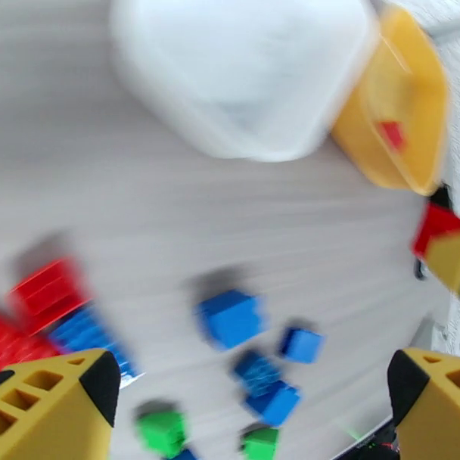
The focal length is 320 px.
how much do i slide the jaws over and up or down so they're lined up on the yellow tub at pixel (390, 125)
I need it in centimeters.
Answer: Right by 16.9 centimetres, then up by 3.4 centimetres.
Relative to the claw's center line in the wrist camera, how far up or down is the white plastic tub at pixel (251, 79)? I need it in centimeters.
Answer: Up by 7.7 centimetres.
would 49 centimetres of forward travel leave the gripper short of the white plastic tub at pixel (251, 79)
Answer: Nope.
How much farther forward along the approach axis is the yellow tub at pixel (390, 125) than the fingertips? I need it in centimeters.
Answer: 28.7 centimetres.
